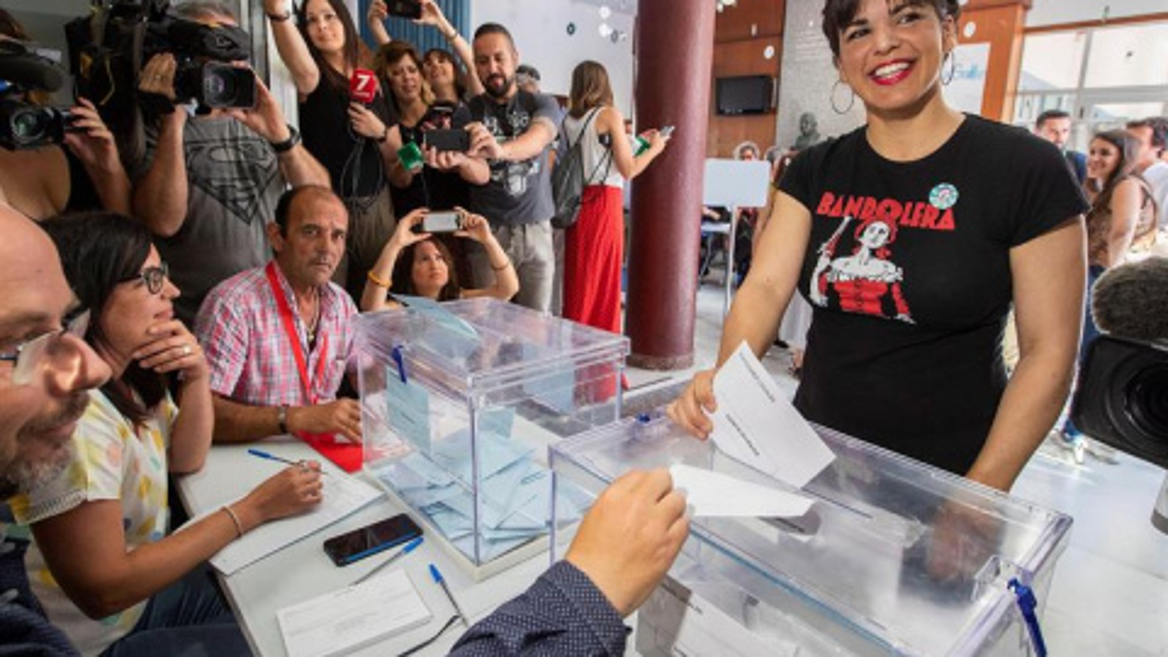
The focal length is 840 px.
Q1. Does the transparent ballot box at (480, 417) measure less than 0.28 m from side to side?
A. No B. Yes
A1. A. No

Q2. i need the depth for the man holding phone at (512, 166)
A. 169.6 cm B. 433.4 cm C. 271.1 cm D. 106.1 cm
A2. C. 271.1 cm

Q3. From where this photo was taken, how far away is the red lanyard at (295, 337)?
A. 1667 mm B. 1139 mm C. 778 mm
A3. A. 1667 mm

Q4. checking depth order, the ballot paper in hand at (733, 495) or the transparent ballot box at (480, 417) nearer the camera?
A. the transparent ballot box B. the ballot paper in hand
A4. B. the ballot paper in hand

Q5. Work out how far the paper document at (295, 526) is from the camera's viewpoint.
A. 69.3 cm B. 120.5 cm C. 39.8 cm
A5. B. 120.5 cm

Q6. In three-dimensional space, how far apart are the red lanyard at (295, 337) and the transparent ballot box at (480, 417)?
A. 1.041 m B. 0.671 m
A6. B. 0.671 m

